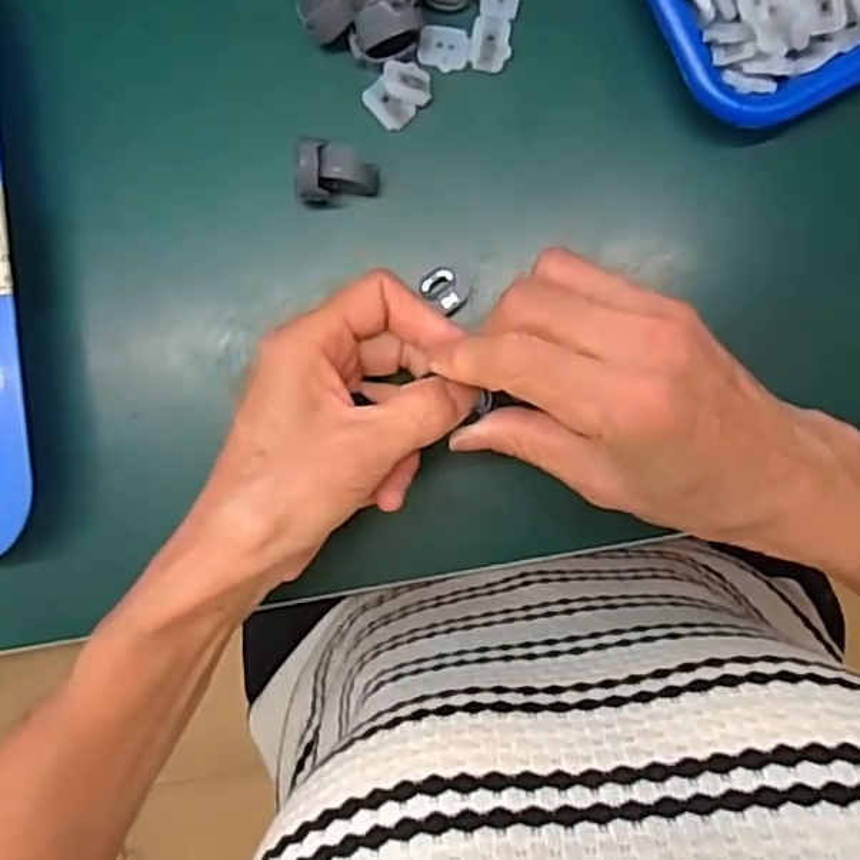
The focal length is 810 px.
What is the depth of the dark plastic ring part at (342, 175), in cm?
34.7
